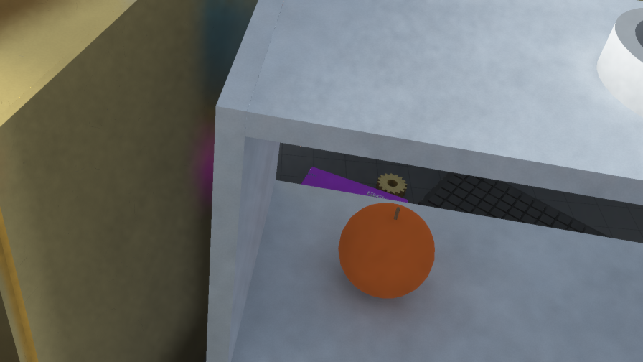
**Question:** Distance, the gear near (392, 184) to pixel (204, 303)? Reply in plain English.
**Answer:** The gear near (392, 184) and pixel (204, 303) sit about 39.3 cm from each other.

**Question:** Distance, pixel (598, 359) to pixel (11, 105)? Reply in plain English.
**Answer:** Pixel (598, 359) and pixel (11, 105) sit about 42.5 cm from each other.

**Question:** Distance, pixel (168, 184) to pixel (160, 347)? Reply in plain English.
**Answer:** Pixel (168, 184) and pixel (160, 347) sit about 15.5 cm from each other.

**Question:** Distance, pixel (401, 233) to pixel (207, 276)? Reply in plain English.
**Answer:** Pixel (401, 233) and pixel (207, 276) sit about 22.8 cm from each other.

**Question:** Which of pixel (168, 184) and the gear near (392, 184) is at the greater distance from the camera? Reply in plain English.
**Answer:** Comparing pixel (168, 184) with the gear near (392, 184), the object at greater depth is the gear near (392, 184).

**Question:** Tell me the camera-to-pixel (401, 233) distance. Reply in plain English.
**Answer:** From the viewpoint of this photo, pixel (401, 233) is 46.5 cm away.

